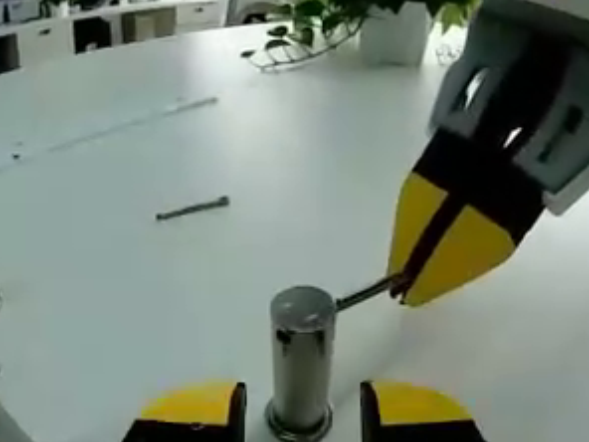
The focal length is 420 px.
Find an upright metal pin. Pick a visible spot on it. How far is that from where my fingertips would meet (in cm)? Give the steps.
Where the fingertips would meet: pixel (306, 396), depth ≈ 11.6 cm
Upright metal pin: pixel (299, 355), depth ≈ 12.0 cm
Forward = object depth - fingertip depth = 12.0 - 11.6 = 0.4 cm
Right of the fingertips ≈ -0.2 cm
Down from the fingertips ≈ -1.2 cm
Total distance = √(forward² + right² + down²) = √(0.4² + (-0.2)² + (-1.2)²) = 1.3 cm
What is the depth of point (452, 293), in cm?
22.0
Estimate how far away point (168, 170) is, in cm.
34.2
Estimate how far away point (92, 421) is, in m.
0.14
